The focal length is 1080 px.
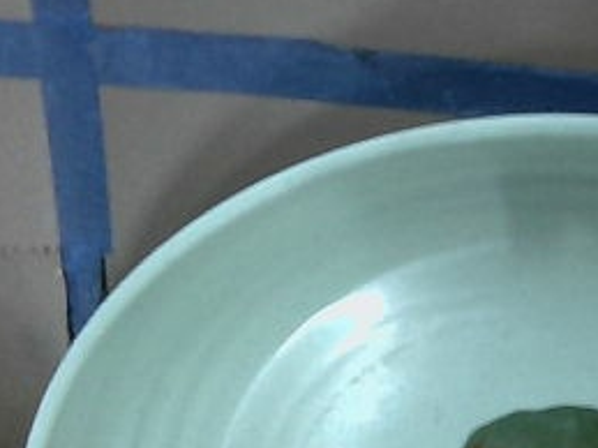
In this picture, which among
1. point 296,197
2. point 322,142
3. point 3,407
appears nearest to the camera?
point 296,197

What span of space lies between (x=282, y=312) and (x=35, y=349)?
5.7 cm

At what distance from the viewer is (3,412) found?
227mm

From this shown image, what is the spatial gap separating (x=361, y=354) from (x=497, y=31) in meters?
0.062

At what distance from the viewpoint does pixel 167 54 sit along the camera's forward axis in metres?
0.187

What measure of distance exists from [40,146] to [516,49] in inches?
3.34

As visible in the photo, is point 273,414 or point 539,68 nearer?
point 539,68

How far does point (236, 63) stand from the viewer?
0.185 metres

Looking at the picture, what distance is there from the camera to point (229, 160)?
7.59 inches

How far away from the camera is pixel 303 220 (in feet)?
0.565

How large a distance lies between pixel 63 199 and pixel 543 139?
91mm

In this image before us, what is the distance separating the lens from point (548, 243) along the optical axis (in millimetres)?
176

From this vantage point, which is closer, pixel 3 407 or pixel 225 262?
pixel 225 262

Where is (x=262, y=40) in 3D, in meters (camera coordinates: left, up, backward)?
(0.006, 0.030, -0.183)

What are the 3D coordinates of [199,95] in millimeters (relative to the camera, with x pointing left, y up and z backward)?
(16, 21, -189)

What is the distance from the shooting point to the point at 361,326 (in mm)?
191

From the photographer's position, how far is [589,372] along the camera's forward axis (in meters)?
0.189

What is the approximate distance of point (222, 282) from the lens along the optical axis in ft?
0.594

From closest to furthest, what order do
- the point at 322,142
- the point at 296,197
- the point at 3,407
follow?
1. the point at 296,197
2. the point at 322,142
3. the point at 3,407

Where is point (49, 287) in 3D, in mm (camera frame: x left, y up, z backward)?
(46, -12, -212)

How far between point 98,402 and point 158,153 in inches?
1.75
